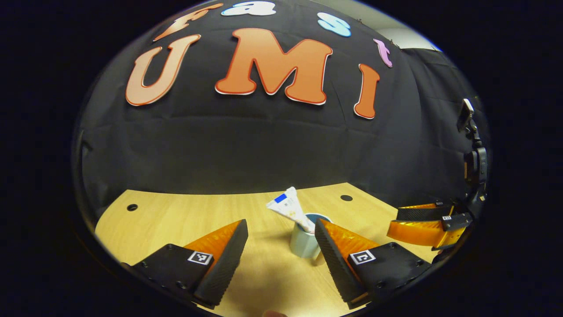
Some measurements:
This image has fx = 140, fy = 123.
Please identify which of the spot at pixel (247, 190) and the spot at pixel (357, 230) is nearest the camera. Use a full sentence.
From the camera's viewpoint, the closer of the spot at pixel (247, 190) and the spot at pixel (357, 230) is the spot at pixel (357, 230).
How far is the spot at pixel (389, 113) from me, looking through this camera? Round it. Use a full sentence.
In camera coordinates, the spot at pixel (389, 113) has a depth of 50cm.
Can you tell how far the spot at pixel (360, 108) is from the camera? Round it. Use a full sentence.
The camera sees the spot at pixel (360, 108) at a depth of 46cm.
